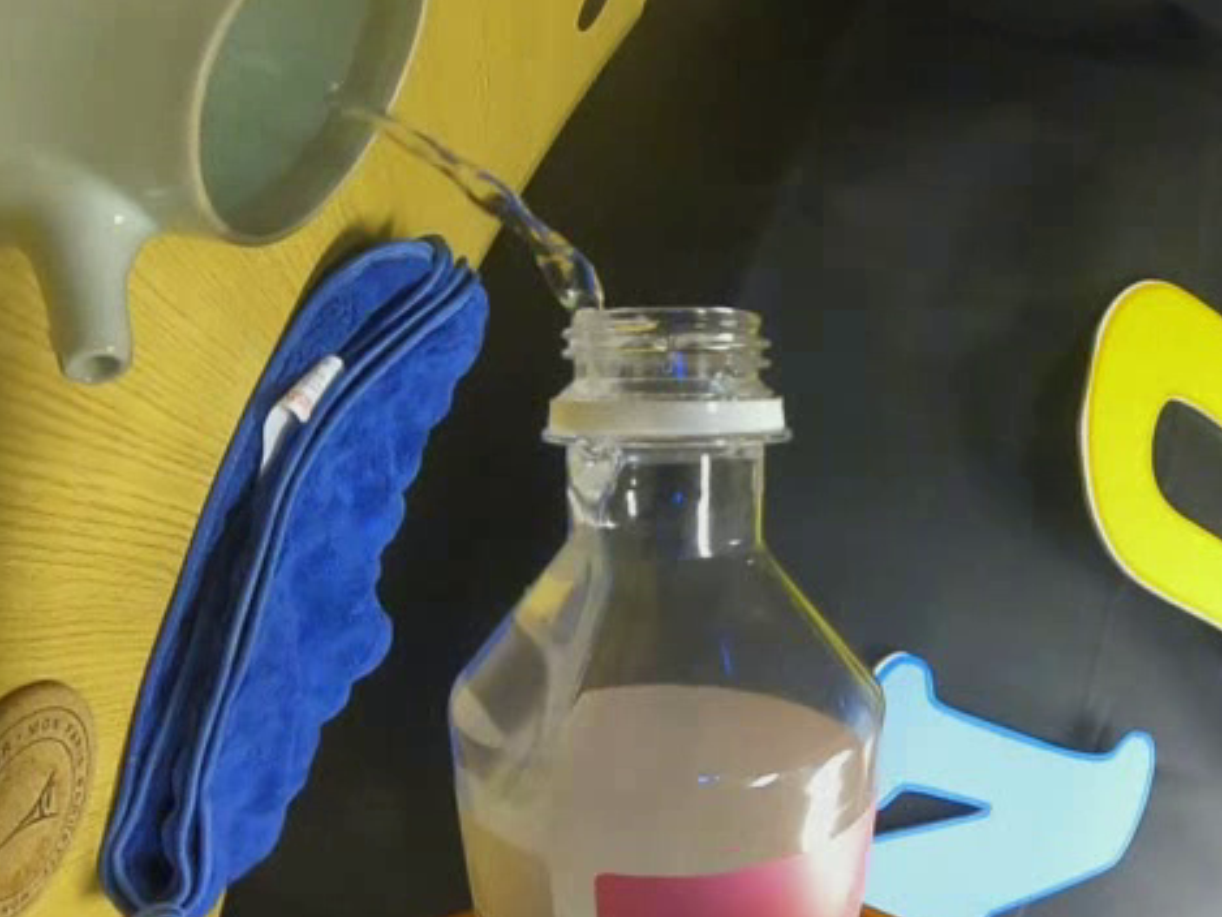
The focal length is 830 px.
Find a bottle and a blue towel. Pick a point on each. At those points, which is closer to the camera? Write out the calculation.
Bottle: at (663, 704), depth ≈ 8.3 cm
Blue towel: at (233, 756), depth ≈ 25.2 cm
Depths: 8.3 < 25.2
Closer to the camera: bottle
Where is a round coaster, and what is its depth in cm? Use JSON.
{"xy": [24, 764], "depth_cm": 16.6}
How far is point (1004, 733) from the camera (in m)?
0.455
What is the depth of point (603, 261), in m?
0.451
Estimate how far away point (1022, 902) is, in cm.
45.5
